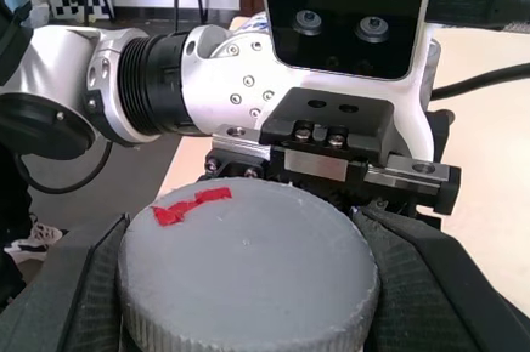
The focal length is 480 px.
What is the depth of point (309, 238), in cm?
9.0
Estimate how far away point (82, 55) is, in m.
0.271
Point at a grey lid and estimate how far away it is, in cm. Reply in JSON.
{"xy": [249, 294], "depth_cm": 7.8}
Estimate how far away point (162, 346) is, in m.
0.074
